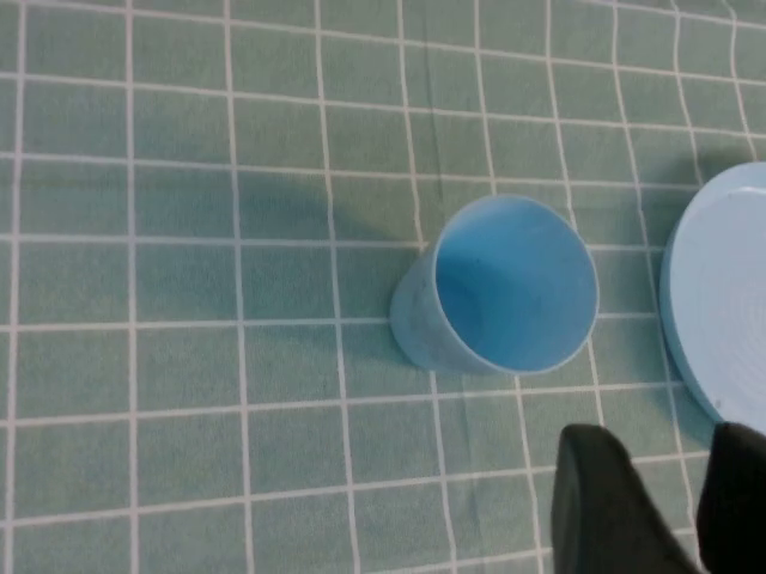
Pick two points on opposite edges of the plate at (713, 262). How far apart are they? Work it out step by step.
Real size ≈ 15.4 cm
Opposite edges: (712, 179), (712, 415)
Size in pixels = 415 - 179 = 236 px
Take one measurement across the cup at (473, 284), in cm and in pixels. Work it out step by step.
Real size ≈ 9.9 cm
Opposite edges: (399, 284), (597, 284)
Size in pixels = 597 - 399 = 198 px
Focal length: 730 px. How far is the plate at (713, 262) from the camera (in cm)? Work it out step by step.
Depth = focal length * real size / size in pixels = 730 * 15.4 / 236 = 47.6 cm
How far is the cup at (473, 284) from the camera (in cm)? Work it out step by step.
Depth = focal length * real size / size in pixels = 730 * 9.9 / 198 = 36.5 cm
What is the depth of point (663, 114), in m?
0.506
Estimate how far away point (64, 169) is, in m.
0.379
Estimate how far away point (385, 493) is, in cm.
38.1
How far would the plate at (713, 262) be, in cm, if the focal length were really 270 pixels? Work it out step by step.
Depth = focal length * real size / size in pixels = 270 * 15.4 / 236 = 17.6 cm
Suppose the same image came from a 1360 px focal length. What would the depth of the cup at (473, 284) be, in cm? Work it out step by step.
Depth = focal length * real size / size in pixels = 1360 * 9.9 / 198 = 68.0 cm
